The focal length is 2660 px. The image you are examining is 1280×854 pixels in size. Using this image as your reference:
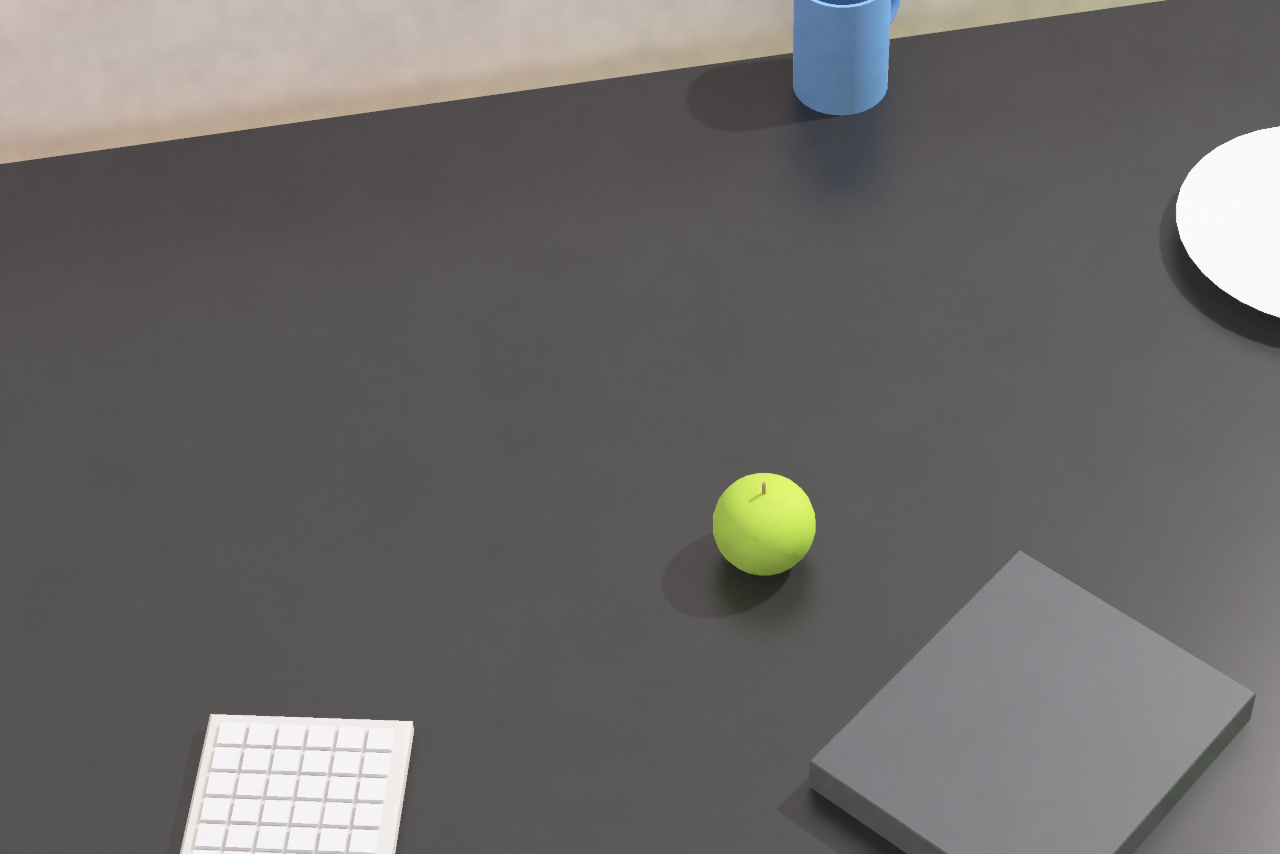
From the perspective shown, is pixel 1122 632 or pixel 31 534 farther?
pixel 31 534

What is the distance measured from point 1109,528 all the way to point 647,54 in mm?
607

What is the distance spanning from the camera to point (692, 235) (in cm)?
198.5

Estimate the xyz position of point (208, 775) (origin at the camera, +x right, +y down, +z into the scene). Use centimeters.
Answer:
(-26.9, 21.7, 165.7)

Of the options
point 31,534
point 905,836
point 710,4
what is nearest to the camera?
point 905,836

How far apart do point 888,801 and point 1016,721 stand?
10.0cm

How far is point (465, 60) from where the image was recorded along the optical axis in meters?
2.122

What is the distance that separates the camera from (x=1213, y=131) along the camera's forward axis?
2.040 metres

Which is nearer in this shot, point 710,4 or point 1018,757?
point 1018,757

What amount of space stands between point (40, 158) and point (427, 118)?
0.303 meters

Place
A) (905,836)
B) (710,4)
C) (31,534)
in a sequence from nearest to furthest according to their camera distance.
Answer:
(905,836), (31,534), (710,4)

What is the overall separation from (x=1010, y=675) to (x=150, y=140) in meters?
0.867

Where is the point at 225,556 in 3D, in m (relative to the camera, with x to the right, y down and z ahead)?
(-0.280, 0.087, 1.793)

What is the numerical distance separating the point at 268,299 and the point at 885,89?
20.11 inches

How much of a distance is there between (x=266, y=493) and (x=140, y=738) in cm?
21.3

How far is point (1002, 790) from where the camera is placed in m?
1.610

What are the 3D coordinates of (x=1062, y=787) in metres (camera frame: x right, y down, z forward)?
(0.256, 0.218, 1.610)

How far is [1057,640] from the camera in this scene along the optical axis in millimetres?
1684

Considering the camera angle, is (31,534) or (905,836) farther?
(31,534)

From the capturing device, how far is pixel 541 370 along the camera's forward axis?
1.898 meters

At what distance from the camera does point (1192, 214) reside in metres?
1.955

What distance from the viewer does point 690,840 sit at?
162.8 cm

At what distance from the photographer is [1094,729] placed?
1637 mm
